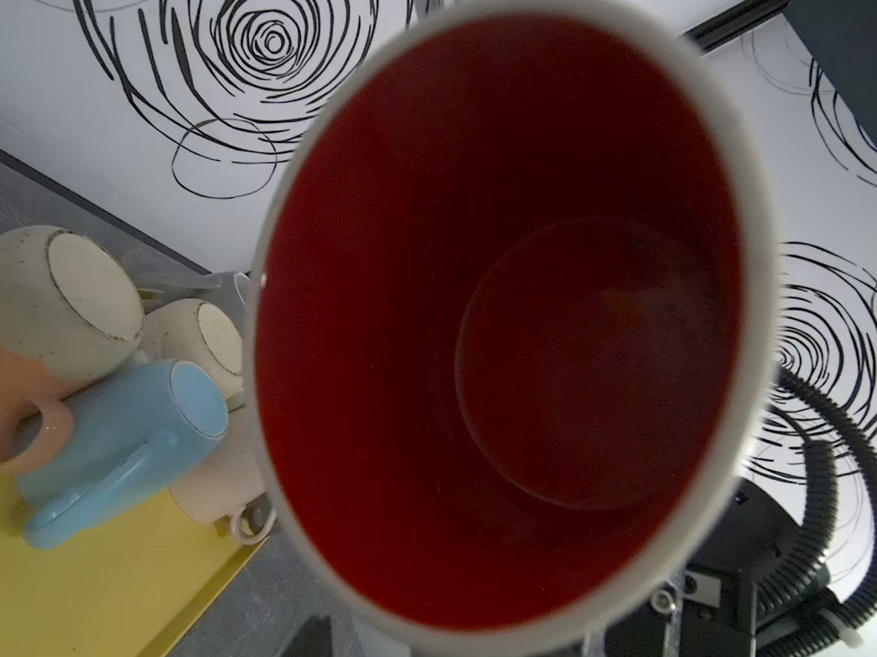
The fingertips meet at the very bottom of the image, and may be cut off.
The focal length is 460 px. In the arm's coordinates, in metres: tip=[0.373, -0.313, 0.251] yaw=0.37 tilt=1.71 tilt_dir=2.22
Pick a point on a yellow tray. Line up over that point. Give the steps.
Yellow tray: pixel (18, 637)
Spot straight below the gripper: left of the picture
Offset right in the picture ≈ -0.004 m
Offset up in the picture ≈ 0.140 m
Picture right, in the arm's axes = (cos(yaw), sin(yaw)) = (cos(0.37), sin(0.37)) = (0.932, 0.362)
Picture up, in the arm's axes = (-sin(yaw), cos(yaw)) = (-0.362, 0.932)
Move = offset right × picture right + offset up × picture up = -0.004 × (0.932, 0.362) + 0.140 × (-0.362, 0.932) = (-0.054, 0.129) m
Goal = tip + move = (0.373, -0.313) + (-0.054, 0.129) = (0.319, -0.184) m
Length of the move = √((-0.054)² + 0.129²) = 0.140 m
Lined up before moving (within 0.02 m)? 0.140 ≥ 0.02, so no
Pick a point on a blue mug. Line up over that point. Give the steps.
Blue mug: pixel (152, 414)
Spot straight below the gripper: left of the picture
Offset right in the picture ≈ -0.071 m (as if seen from straight overhead; perspective puts the point's pixel right of the landing spot)
Offset up in the picture ≈ 0.190 m
Picture right, in the arm's axes = (cos(yaw), sin(yaw)) = (cos(0.37), sin(0.37)) = (0.932, 0.362)
Picture up, in the arm's axes = (-sin(yaw), cos(yaw)) = (-0.362, 0.932)
Move = offset right × picture right + offset up × picture up = -0.071 × (0.932, 0.362) + 0.190 × (-0.362, 0.932) = (-0.135, 0.151) m
Goal = tip + move = (0.373, -0.313) + (-0.135, 0.151) = (0.238, -0.162) m
Length of the move = √((-0.135)² + 0.151²) = 0.203 m
Lined up before moving (within 0.02 m)? 0.203 ≥ 0.02, so no
